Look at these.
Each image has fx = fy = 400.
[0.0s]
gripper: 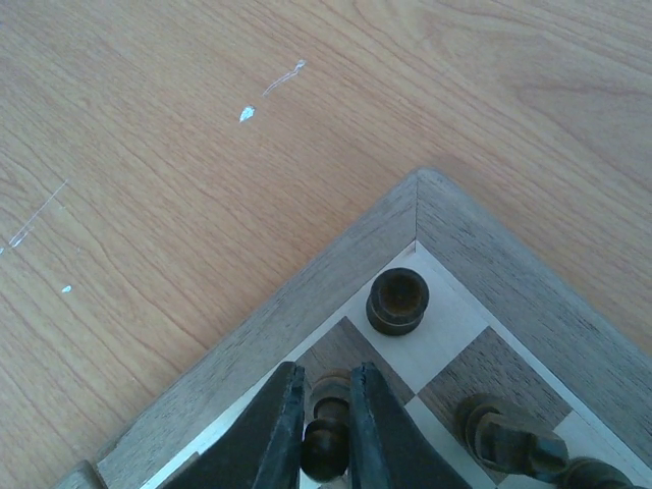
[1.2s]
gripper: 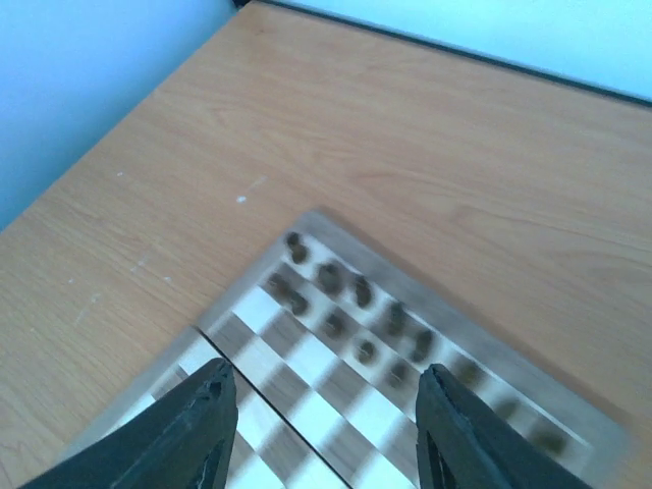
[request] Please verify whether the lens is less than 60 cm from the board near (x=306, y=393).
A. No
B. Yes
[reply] B
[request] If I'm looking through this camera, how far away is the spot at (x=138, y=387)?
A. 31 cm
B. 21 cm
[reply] A
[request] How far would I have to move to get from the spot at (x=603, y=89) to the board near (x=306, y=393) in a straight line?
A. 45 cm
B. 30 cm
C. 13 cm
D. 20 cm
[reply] A
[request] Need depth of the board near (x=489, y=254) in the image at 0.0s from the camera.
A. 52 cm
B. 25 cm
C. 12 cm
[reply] C
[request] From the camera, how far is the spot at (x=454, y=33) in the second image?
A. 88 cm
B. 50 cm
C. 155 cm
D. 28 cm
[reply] B
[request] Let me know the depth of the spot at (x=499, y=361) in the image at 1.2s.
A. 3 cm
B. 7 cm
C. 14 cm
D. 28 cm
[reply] D
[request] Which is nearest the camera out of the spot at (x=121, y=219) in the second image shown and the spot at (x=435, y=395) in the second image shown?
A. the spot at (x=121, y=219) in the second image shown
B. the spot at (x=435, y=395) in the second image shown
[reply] B
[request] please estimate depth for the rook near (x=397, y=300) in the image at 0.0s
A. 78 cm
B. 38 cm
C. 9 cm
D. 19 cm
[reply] C
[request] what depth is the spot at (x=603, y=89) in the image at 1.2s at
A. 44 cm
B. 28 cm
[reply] A
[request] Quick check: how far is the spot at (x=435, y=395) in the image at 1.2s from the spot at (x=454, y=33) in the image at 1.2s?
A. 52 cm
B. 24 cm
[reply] A
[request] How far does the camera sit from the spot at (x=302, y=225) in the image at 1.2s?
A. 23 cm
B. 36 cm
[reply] B
